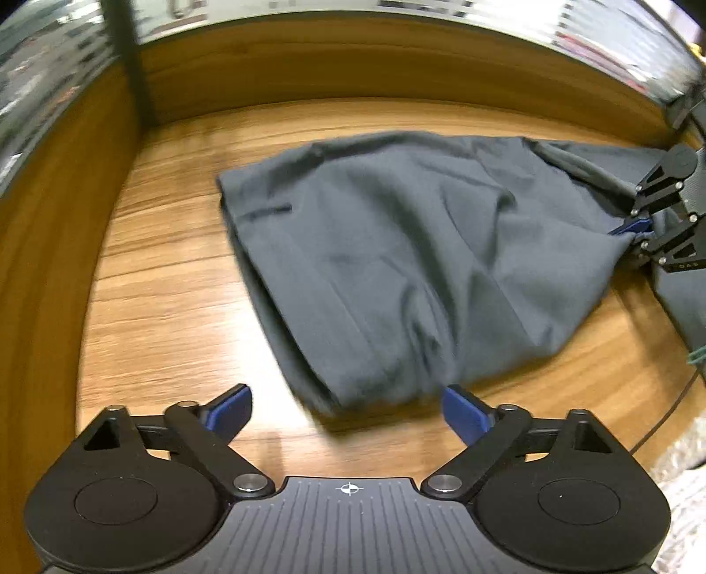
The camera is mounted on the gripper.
depth from camera for pixel x=496, y=44
Answer:
Roughly 0.315 m.
How far does pixel x=404, y=58 lie from the point of view of this shot?
Answer:
Roughly 0.338 m.
What distance is pixel x=172, y=60 from the camera at?
Answer:
Roughly 0.276 m.
What's the length of the vector from pixel x=496, y=44 to pixel x=361, y=143?
Answer:
Roughly 0.287 m.
What's the distance to pixel x=361, y=143 from the camera position?
Answer:
Roughly 0.281 m.
